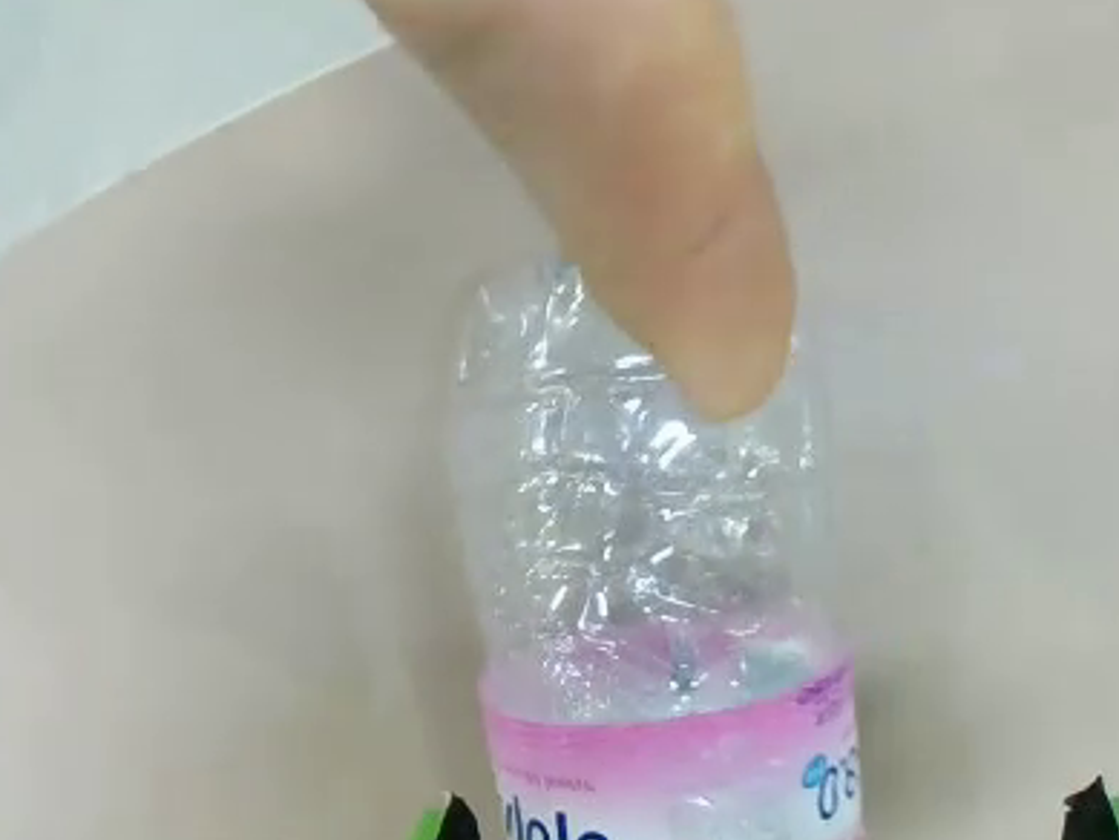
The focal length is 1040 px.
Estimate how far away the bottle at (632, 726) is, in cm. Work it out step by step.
Real span ≈ 5.1 cm
Edge pixels: (490, 743), (850, 701)
Span in the image = √((850 - 490)² + (743 - 701)²) = 362 px
Depth = focal length · real span / span in the image = 1040 · 5.1 / 362 = 14.7 cm
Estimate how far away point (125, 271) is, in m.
0.16
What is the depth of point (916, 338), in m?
0.18
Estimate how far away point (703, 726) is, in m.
0.13
